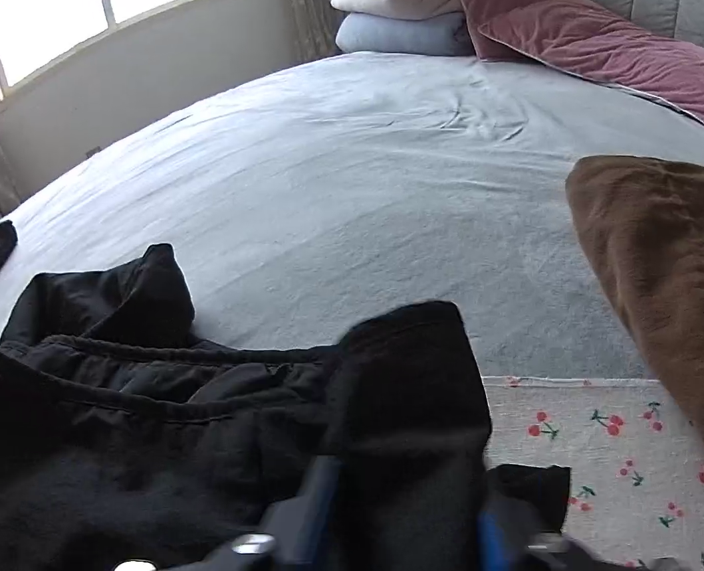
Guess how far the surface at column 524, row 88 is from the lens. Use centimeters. Approximately 66.5 cm
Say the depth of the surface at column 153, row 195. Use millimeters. Approximately 542 mm
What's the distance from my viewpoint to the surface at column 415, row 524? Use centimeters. Approximately 9.4 cm
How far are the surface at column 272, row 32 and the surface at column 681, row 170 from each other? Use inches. Approximately 92.7 in
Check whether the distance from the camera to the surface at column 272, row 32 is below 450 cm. Yes
